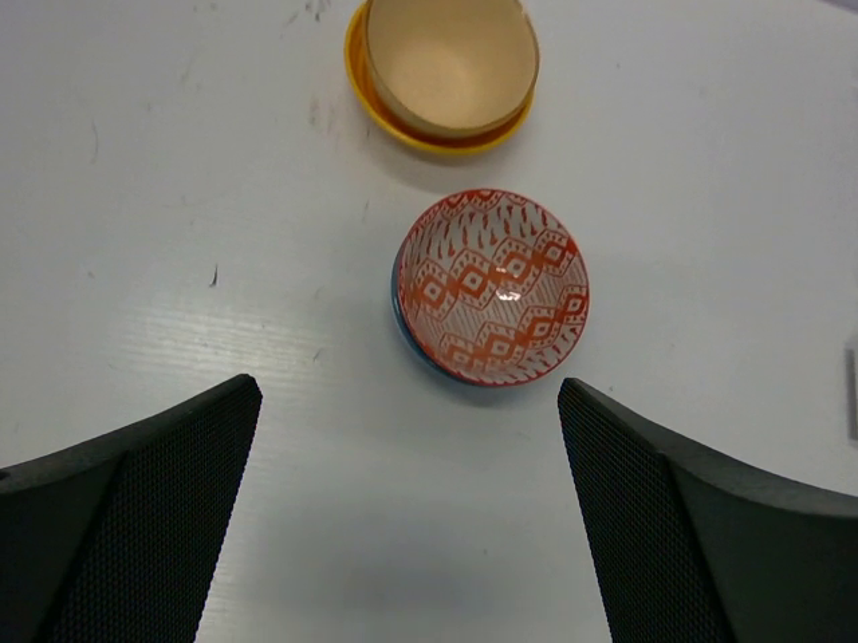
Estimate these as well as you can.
Tell me the along-axis distance from the gripper's tips to the red-patterned bowl at (492, 294). Give it in inches. Round it. -> 6
Determine if the end effector, advanced 4 inches along its pointing direction, would still be short of the orange-yellow bowl at (355, 52). -> Yes
I need to line up with the red-patterned bowl at (492, 294). How far sideways? Give it in inches. Round it. -> right 2
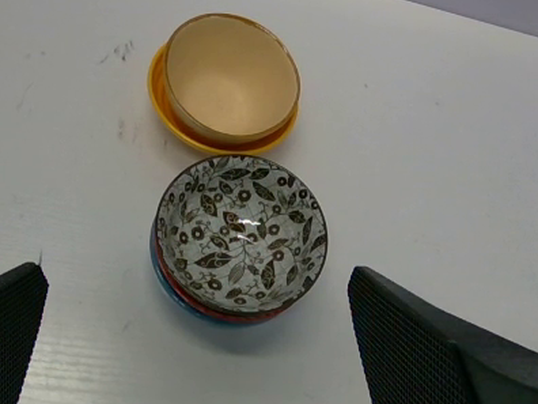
Tell me the along-axis distance from the gripper's tips to the patterned bowl at (242, 240). Give it in inches. Round it. -> 6
I need to line up with the patterned bowl at (242, 240). How far sideways? Give it in inches. Round it. -> right 1
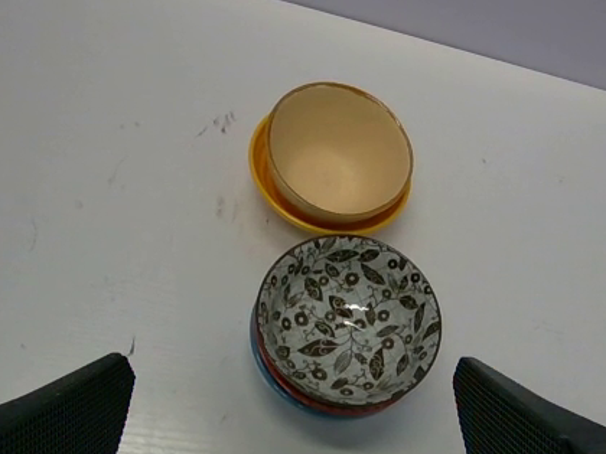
Tell me the along-axis distance from the gripper's tips to the patterned bowl at (348, 312). Give it in inches. Round it. -> 7
I need to line up with the patterned bowl at (348, 312). How far sideways? Give it in inches. Round it. -> right 1
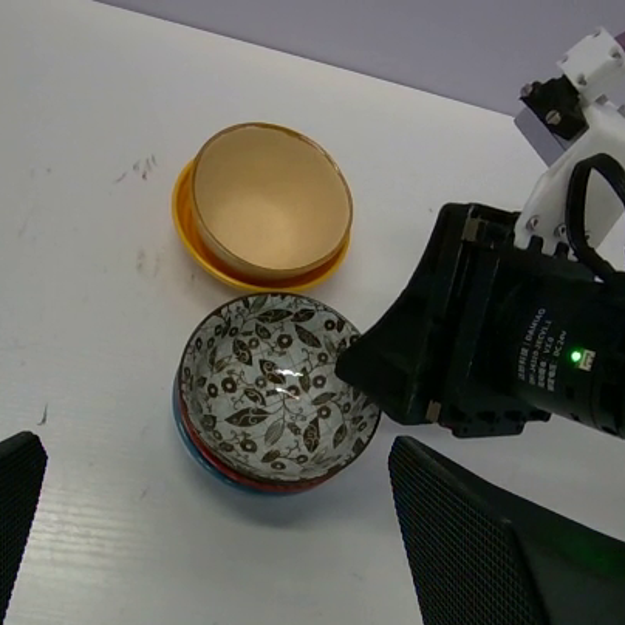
Tell me the along-axis distance from the gripper's tips to the patterned bowl at (268, 406). Give it in inches. Round it. -> 6
I need to line up with the patterned bowl at (268, 406). How far sideways? Give it in inches. Round it. -> right 1
